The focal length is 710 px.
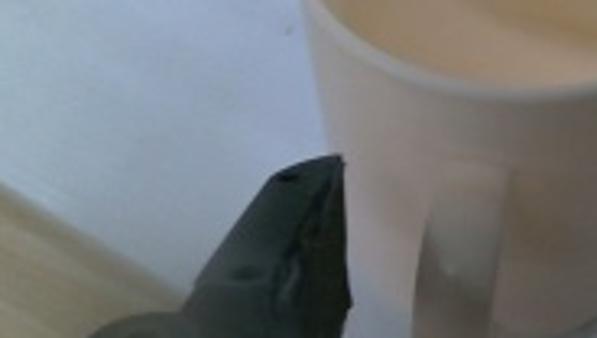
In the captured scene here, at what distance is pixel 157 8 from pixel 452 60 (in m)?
0.136

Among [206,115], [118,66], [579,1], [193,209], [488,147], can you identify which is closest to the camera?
[488,147]

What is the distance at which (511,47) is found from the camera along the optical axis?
17.9 cm

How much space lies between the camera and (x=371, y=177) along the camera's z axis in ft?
0.404

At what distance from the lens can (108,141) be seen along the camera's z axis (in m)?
0.237

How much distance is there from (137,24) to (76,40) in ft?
0.071

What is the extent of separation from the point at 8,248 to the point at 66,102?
1.96 inches

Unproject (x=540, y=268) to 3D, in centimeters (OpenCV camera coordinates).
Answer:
(4.7, 2.0, 13.2)

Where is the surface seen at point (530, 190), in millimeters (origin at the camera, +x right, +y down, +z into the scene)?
(39, 4, 115)

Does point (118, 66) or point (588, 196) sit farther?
point (118, 66)

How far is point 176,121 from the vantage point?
238mm

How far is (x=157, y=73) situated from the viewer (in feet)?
0.836

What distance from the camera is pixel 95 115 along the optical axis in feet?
0.808

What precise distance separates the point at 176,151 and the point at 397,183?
0.116m

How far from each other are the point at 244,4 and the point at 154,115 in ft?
0.192

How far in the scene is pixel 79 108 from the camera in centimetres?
24.9

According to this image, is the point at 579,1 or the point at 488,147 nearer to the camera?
the point at 488,147

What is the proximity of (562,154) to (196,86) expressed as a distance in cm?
16.0

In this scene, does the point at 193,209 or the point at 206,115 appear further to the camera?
the point at 206,115

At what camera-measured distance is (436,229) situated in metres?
0.107

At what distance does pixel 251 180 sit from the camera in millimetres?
217

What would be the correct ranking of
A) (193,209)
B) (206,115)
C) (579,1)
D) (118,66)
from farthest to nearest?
1. (118,66)
2. (206,115)
3. (193,209)
4. (579,1)

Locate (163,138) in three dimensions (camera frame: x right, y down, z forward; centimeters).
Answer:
(-4.0, -1.0, 23.4)
